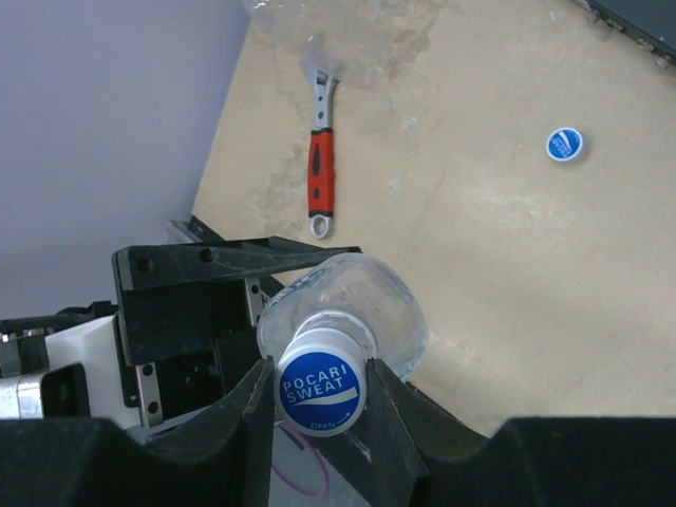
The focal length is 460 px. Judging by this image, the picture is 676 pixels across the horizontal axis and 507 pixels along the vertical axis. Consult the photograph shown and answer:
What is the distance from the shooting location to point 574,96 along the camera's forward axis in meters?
0.401

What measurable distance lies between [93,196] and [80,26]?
22.5cm

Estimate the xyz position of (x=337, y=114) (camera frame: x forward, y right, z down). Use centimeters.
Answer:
(56.4, -0.1, -17.0)

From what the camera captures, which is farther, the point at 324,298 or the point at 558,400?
the point at 558,400

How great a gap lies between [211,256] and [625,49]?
37.2 cm

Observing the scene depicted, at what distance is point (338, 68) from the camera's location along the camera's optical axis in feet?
1.727

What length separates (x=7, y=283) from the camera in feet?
2.056

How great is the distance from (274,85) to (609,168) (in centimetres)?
43.5

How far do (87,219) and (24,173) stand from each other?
106 millimetres

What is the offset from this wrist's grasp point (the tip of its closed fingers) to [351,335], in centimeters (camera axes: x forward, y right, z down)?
(-0.3, 0.9, -1.2)

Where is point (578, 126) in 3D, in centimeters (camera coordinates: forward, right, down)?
(39.9, 20.8, -11.0)

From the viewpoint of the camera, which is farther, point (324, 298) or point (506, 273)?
point (506, 273)

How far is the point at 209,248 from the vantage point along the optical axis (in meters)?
0.244

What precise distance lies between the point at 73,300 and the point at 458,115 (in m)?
0.629

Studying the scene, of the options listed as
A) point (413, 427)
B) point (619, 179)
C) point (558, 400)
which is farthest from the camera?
point (558, 400)

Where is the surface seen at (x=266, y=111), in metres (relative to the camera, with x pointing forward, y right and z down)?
(0.642, -0.101, -0.199)

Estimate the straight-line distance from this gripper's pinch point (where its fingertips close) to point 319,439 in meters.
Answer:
0.457

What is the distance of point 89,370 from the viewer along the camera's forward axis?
227mm

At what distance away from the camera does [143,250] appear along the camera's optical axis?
229mm

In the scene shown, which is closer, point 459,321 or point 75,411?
point 75,411

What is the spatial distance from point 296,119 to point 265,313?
1.510 ft

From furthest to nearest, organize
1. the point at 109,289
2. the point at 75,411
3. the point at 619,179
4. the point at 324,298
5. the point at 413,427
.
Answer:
the point at 109,289 > the point at 619,179 > the point at 75,411 > the point at 324,298 > the point at 413,427

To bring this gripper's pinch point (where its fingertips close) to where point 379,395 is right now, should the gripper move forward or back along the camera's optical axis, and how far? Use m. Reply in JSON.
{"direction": "back", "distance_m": 0.037}

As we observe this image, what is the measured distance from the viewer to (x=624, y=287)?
0.375m

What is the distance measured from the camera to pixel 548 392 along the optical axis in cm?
40.9

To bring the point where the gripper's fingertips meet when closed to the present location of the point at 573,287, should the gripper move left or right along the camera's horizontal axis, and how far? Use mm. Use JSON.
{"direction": "right", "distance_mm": 208}

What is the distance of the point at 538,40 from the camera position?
16.57 inches
